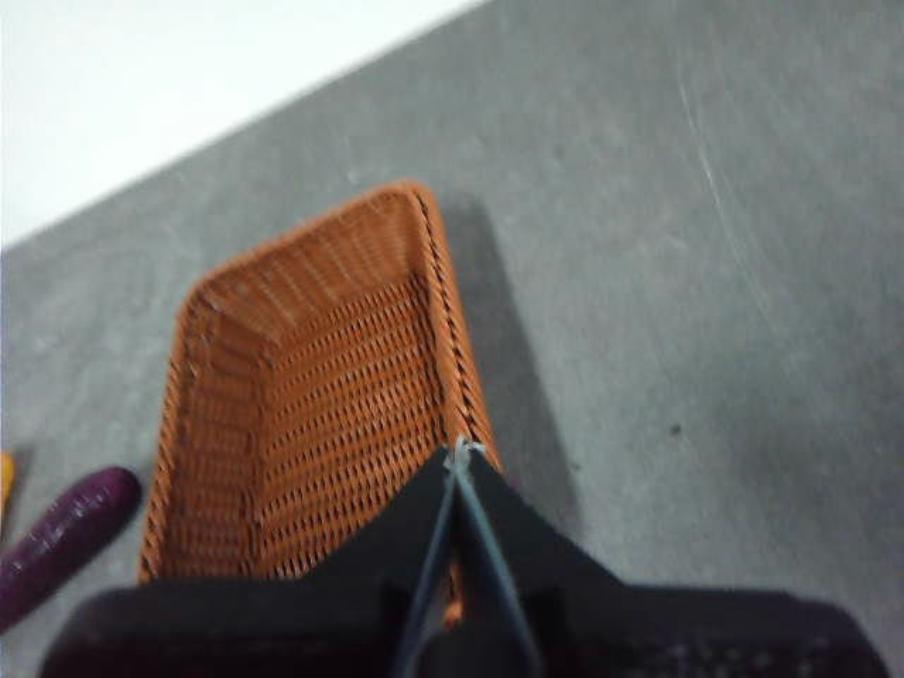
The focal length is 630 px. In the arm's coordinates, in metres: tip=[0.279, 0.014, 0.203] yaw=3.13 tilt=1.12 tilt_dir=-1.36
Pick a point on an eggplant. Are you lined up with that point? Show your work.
Eggplant: pixel (64, 537)
Spot straight below the gripper: (643, 672)
Gap right in the picture ≈ -0.351 m
Gap up in the picture ≈ 0.098 m
Picture right, in the arm's axes = (cos(yaw), sin(yaw)) = (cos(3.13), sin(3.13)) = (-1.000, 0.012)
Picture up, in the arm's axes = (-sin(yaw), cos(yaw)) = (-0.012, -1.000)
Move = gap right × picture right + gap up × picture up = -0.351 × (-1.000, 0.012) + 0.098 × (-0.012, -1.000) = (0.350, -0.102) m
Target = tip + move = (0.279, 0.014) + (0.350, -0.102) = (0.629, -0.088) m
Length of the move = √(0.350² + (-0.102)²) = 0.365 m
Lined up (within 0.02 m)? 0.365 ≥ 0.02, so no
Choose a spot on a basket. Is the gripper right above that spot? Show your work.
Basket: pixel (325, 382)
Spot straight below the gripper: (643, 672)
Gap right in the picture ≈ -0.172 m
Gap up in the picture ≈ 0.180 m
Picture right, in the arm's axes = (cos(yaw), sin(yaw)) = (cos(3.13), sin(3.13)) = (-1.000, 0.012)
Picture up, in the arm's axes = (-sin(yaw), cos(yaw)) = (-0.012, -1.000)
Move = gap right × picture right + gap up × picture up = -0.172 × (-1.000, 0.012) + 0.180 × (-0.012, -1.000) = (0.170, -0.182) m
Target = tip + move = (0.279, 0.014) + (0.170, -0.182) = (0.449, -0.168) m
Length of the move = √(0.170² + (-0.182)²) = 0.249 m
Lined up (within 0.02 m)? 0.249 ≥ 0.02, so no
